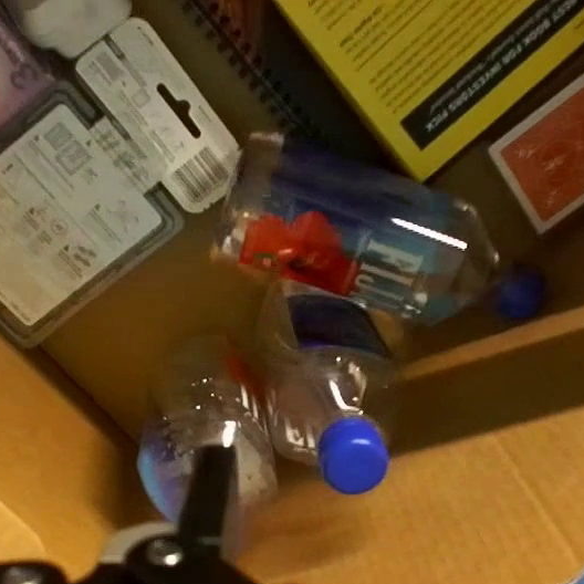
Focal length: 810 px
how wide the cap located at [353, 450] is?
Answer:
1.2 in.
